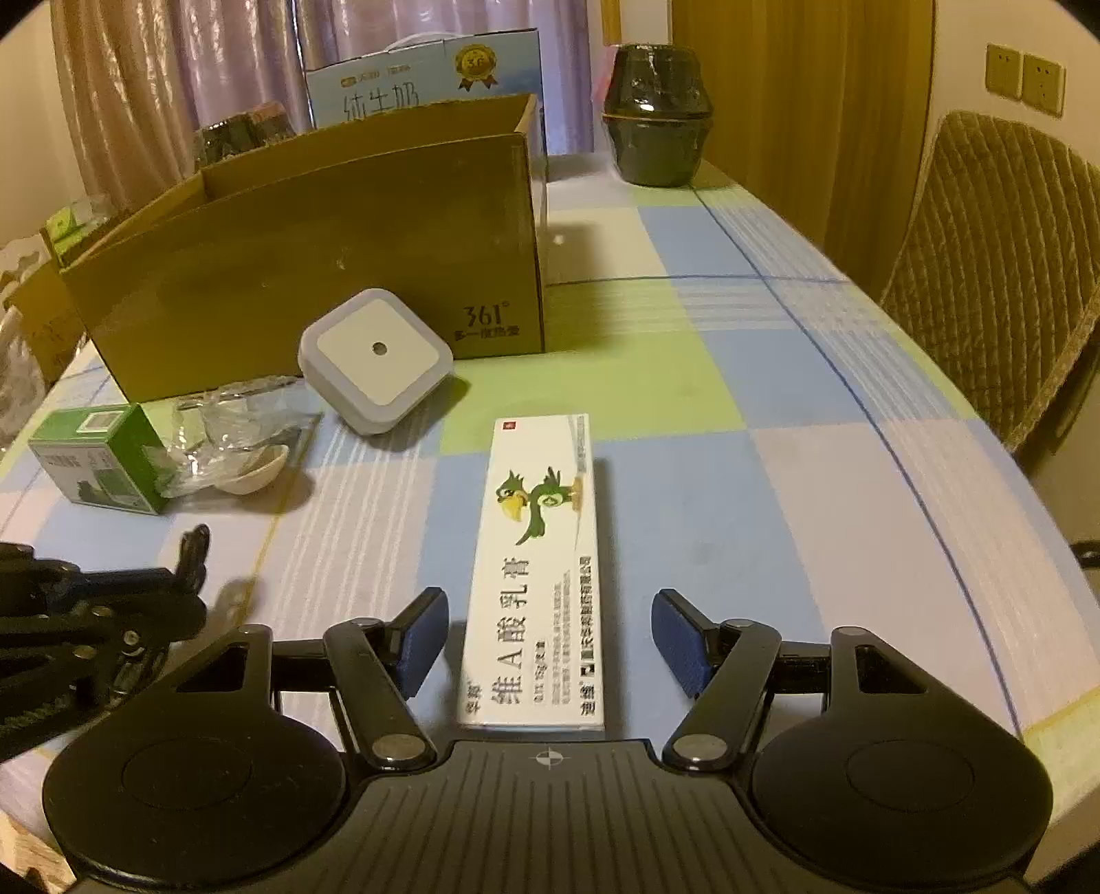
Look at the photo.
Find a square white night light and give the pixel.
(x=377, y=362)
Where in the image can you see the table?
(x=860, y=482)
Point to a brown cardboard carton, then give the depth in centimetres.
(x=310, y=289), 25.2 centimetres
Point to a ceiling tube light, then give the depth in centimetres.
Ceiling tube light not found
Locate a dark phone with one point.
No dark phone in view
